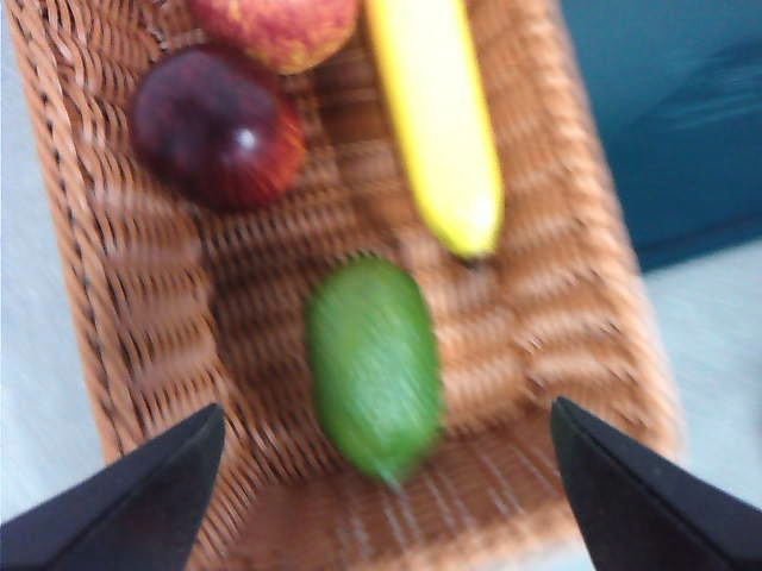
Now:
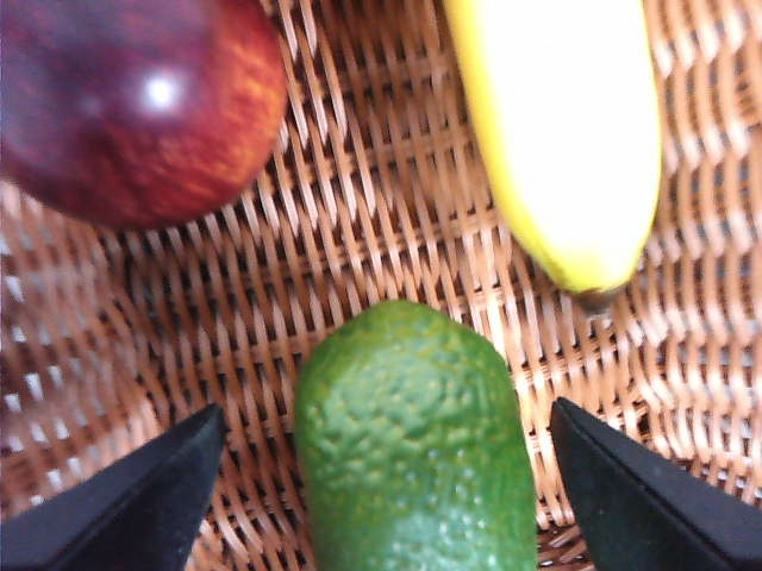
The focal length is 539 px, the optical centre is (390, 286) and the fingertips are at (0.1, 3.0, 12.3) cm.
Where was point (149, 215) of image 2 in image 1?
[238, 202]
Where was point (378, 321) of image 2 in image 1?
[355, 266]
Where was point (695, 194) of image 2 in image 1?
[524, 211]
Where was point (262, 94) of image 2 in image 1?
[296, 143]
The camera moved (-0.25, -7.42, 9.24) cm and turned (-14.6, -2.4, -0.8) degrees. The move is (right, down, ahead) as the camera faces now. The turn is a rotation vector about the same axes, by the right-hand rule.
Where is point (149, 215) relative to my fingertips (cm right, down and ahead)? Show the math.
Match in image 1: (238, 202)
Lens distortion: small
Without the rotation = (238, 202) rotated by (14.6, 2.4, 0.8) degrees = (254, 52)
Parallax in y = 52 - 215 = -163 px
Pixels from centre = 52 - 286 = -234 px
Depth = (focal length * move down - pixels from centre * move ahead) / parallax = (539 * (-7.42) - (-234) * 9.24) / (-163) = (-3999.38 - (-2162.16)) / (-163) = -1837.22 / (-163) = 11.3 cm
Right of the camera = (x - centre x) * depth / focal length = (149 - 390) * 11.3 / 539 = -5.1 cm
Down from the camera = (y - centre y) * depth / focal length = (215 - 286) * 11.3 / 539 = -1.5 cm
From the fingertips = (right, down, depth) - fingertips = (-5.1, -1.5, 11.3) - (0.1, 3.0, 12.3) = (-5.2, -4.5, -1.0) cm
Is that point where the fingertips would close? no
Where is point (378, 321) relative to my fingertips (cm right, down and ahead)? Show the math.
Match in image 1: (355, 266)
Lens distortion: small
Without the rotation = (355, 266) rotated by (14.6, 2.4, 0.8) degrees = (378, 124)
Parallax in y = 124 - 321 = -197 px
Pixels from centre = 124 - 286 = -162 px
Depth = (focal length * move down - pixels from centre * move ahead) / parallax = (539 * (-7.42) - (-162) * 9.24) / (-197) = (-3999.38 - (-1496.88)) / (-197) = -2502.5 / (-197) = 12.7 cm
Right of the camera = (x - centre x) * depth / focal length = (378 - 390) * 12.7 / 539 = -0.3 cm
Down from the camera = (y - centre y) * depth / focal length = (321 - 286) * 12.7 / 539 = 0.8 cm
From the fingertips = (right, down, depth) - fingertips = (-0.3, 0.8, 12.7) - (0.1, 3.0, 12.3) = (-0.4, -2.2, 0.4) cm
Is that point where the fingertips would close? no
